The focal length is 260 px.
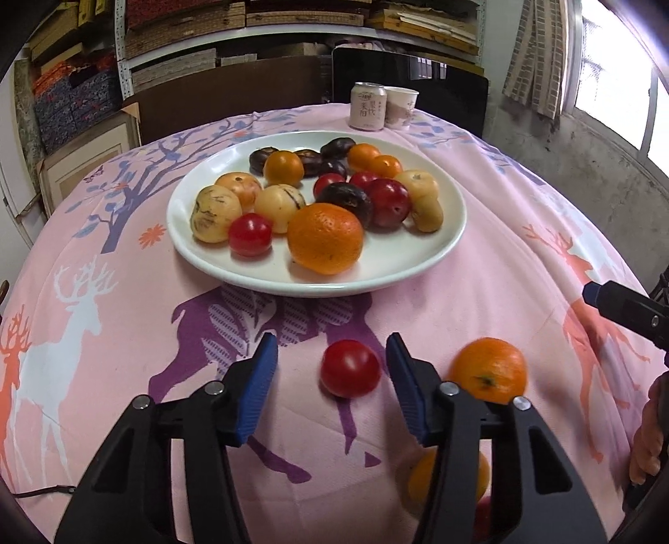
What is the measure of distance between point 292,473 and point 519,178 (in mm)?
457

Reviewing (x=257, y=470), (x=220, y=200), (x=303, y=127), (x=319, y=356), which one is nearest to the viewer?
(x=257, y=470)

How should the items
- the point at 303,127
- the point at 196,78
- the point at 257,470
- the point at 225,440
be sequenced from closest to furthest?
the point at 225,440
the point at 257,470
the point at 303,127
the point at 196,78

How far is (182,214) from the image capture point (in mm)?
180

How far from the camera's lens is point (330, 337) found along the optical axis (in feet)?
0.48

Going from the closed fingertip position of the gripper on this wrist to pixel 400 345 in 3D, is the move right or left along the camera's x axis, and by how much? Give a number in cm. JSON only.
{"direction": "right", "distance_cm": 3.1}

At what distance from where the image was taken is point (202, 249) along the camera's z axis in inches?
6.56

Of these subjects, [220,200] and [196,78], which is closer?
[220,200]

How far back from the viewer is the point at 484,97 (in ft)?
3.44

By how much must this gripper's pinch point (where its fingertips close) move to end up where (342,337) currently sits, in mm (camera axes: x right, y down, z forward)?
(7, 1, 17)

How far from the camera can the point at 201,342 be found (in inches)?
5.51

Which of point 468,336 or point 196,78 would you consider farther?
point 196,78

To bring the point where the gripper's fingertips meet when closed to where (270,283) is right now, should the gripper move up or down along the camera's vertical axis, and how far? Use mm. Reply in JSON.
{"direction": "up", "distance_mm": 31}

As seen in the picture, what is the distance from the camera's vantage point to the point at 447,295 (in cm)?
16.9

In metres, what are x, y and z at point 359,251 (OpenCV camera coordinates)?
(0.017, -0.014, 0.149)

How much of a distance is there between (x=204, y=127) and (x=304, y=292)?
1.697 ft

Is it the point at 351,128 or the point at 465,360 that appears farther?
the point at 351,128

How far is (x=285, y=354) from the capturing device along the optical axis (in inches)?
5.45

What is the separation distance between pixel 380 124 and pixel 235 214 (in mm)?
373

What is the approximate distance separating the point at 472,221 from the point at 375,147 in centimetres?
12.9

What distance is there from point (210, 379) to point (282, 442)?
0.174 ft

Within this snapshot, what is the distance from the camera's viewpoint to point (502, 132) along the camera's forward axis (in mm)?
1159

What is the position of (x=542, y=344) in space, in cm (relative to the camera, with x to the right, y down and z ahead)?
(15.4, 5.0, 13.5)

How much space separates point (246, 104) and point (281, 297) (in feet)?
3.57

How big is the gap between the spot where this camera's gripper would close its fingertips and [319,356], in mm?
14

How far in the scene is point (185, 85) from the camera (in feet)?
2.36

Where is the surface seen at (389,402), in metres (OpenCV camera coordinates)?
(0.031, 0.067, 0.121)
